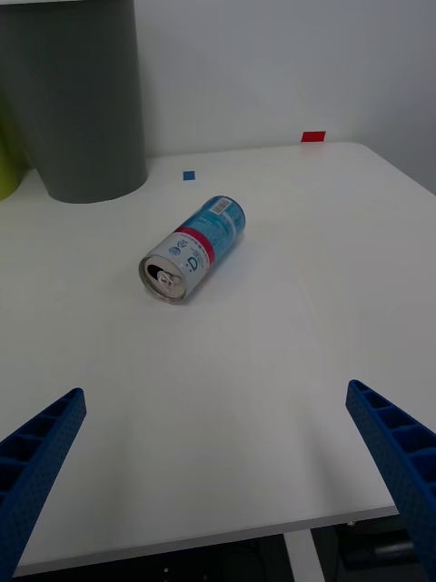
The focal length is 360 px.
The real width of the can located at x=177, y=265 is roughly 48 mm.
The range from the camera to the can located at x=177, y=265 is 308 mm.
